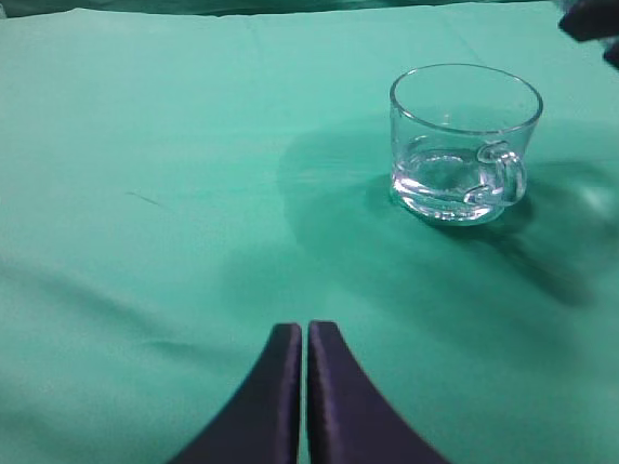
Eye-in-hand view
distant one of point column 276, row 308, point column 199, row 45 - point column 199, row 45
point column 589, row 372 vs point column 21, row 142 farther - point column 21, row 142
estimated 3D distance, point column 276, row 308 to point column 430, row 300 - 0.09 meters
